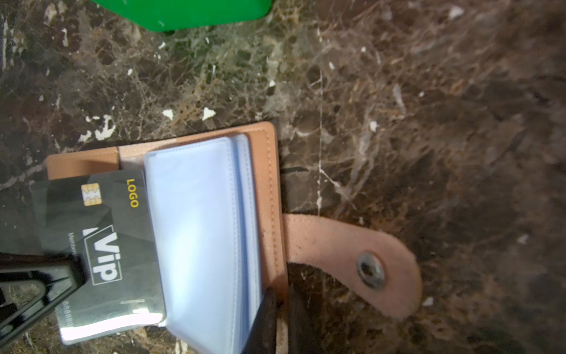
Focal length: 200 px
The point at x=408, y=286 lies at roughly 8.0 centimeters from the camera.
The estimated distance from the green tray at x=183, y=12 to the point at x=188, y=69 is 2.4 centimeters.
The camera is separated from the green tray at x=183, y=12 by 9.2 centimeters.
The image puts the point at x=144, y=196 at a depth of 11.2 centimeters.
